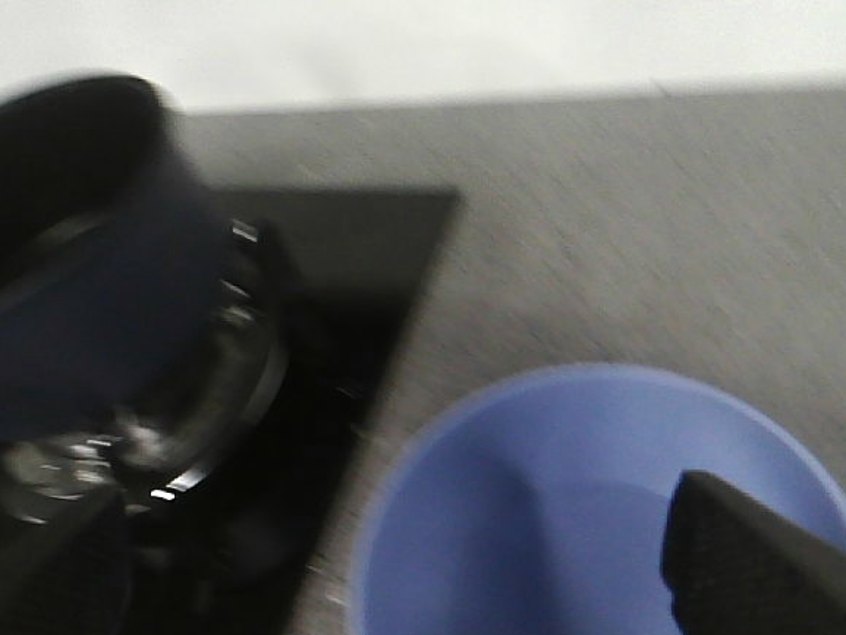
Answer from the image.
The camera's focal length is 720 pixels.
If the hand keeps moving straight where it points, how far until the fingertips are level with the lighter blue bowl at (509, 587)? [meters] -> Estimated 0.119 m.
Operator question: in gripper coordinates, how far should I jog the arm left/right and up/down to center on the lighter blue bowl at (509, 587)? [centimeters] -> Shift 4.1 cm right and 11.1 cm down.
